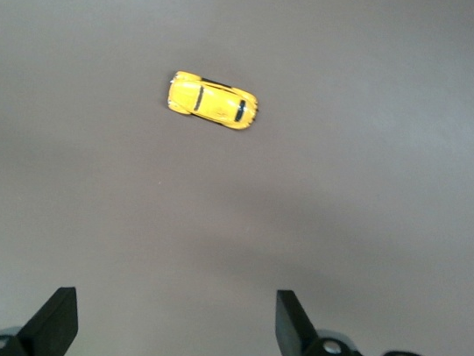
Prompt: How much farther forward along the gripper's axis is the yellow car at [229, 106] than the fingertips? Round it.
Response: 0.23 meters

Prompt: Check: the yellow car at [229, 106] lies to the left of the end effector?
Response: No

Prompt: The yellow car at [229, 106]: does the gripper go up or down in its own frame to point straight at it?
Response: Up

